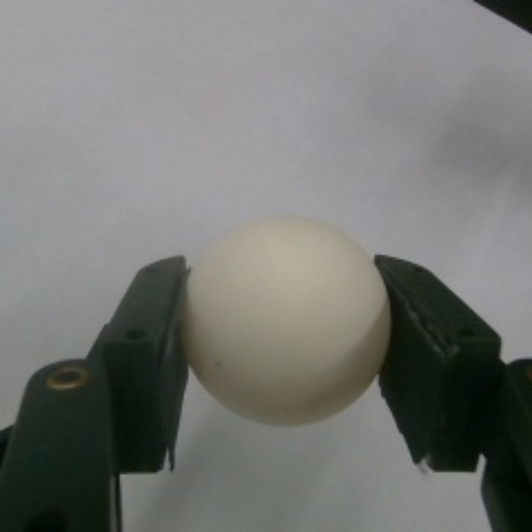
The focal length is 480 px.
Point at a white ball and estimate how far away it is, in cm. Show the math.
Position in the image: (287, 302)
Edges: (285, 218), (285, 424)
Apparent size = 424 − 218 = 206 px
Physical size ≈ 3.4 cm
Distance = focal length × physical size ÷ apparent size = 480 × 3.4 ÷ 206 = 7.9 cm
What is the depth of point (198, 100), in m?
0.23
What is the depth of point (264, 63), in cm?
25.7
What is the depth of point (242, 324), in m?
0.07
